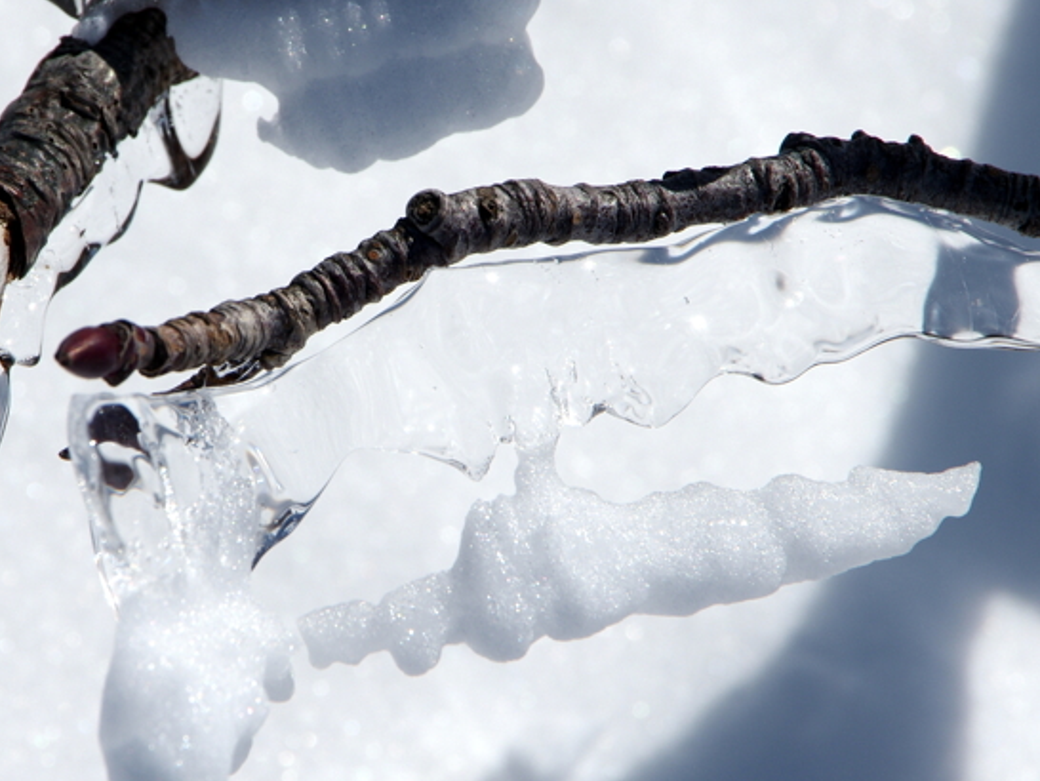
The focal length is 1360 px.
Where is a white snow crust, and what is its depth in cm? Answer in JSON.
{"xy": [631, 557], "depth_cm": 21.1}
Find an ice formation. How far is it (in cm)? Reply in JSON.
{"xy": [568, 374], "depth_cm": 20.1}
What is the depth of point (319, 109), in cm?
21.6
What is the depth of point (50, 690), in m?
0.291
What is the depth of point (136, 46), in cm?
20.0
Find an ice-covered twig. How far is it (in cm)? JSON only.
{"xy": [14, 181], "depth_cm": 17.0}
